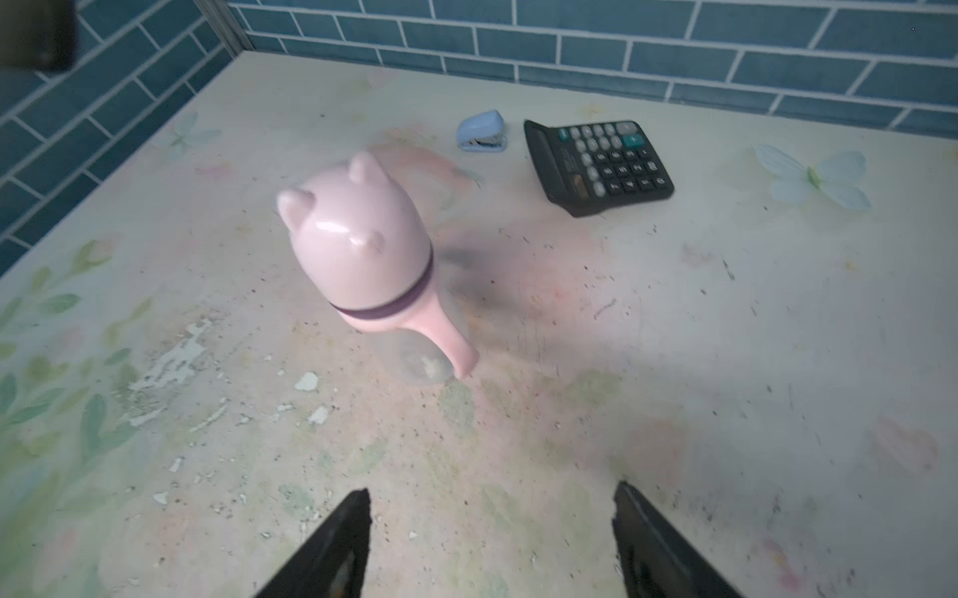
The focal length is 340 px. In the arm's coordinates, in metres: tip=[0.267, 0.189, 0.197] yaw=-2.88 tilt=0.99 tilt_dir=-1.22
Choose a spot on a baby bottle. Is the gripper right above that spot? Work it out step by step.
Baby bottle: at (363, 248)
Spot straight below the gripper: (516, 512)
Offset right in the image ≈ -0.060 m
Offset up in the image ≈ 0.098 m
Image right, in the arm's axes = (cos(yaw), sin(yaw)) = (cos(-2.88), sin(-2.88)) = (-0.966, -0.259)
Image up, in the arm's axes = (-sin(yaw), cos(yaw)) = (0.259, -0.966)
Move = offset right * image right + offset up * image up = -0.060 * (-0.966, -0.259) + 0.098 * (0.259, -0.966) = (0.083, -0.079) m
New position = tip + move = (0.267, 0.189) + (0.083, -0.079) = (0.350, 0.110) m
Distance to move = sqrt(0.083^2 + (-0.079)^2) = 0.115 m
Lined up (within 0.02 m)? 0.115 >= 0.02, so no
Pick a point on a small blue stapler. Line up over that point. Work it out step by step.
Small blue stapler: at (482, 132)
Spot straight below the gripper: (516, 512)
Offset right in the image ≈ -0.026 m
Offset up in the image ≈ 0.380 m
Image right, in the arm's axes = (cos(yaw), sin(yaw)) = (cos(-2.88), sin(-2.88)) = (-0.966, -0.259)
Image up, in the arm's axes = (-sin(yaw), cos(yaw)) = (0.259, -0.966)
Move = offset right * image right + offset up * image up = -0.026 * (-0.966, -0.259) + 0.380 * (0.259, -0.966) = (0.124, -0.360) m
New position = tip + move = (0.267, 0.189) + (0.124, -0.360) = (0.391, -0.171) m
Distance to move = sqrt(0.124^2 + (-0.360)^2) = 0.381 m
Lined up before moving (within 0.02 m)? 0.381 >= 0.02, so no
